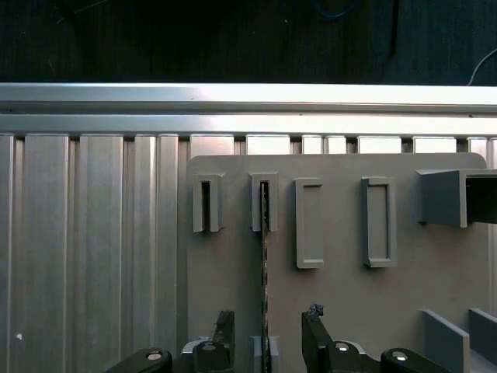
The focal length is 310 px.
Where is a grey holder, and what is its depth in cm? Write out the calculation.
Location: (460, 197)
Edge pixels: (457, 170), (457, 226)
Span in the image = 226 - 170 = 56 px
True span ≈ 3.2 cm
Depth = focal length * true span / span in the image = 310 * 3.2 / 56 = 17.7 cm
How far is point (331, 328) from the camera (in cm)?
20.9
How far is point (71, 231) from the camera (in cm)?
21.5
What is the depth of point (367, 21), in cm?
105.4
